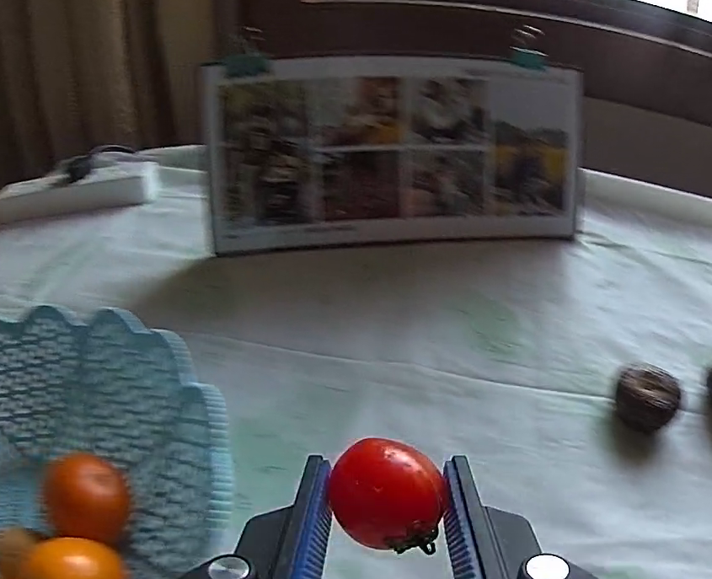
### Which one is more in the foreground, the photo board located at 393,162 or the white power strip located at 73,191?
The photo board

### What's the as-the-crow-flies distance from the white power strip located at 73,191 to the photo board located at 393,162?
316 mm

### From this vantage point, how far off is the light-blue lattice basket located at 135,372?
215 mm

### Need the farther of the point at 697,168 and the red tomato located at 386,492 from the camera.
The point at 697,168

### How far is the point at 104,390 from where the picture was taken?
222 mm

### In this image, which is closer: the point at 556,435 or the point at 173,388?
The point at 173,388

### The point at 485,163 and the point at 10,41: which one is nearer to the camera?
The point at 485,163

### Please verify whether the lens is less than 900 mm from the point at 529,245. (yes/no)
Yes

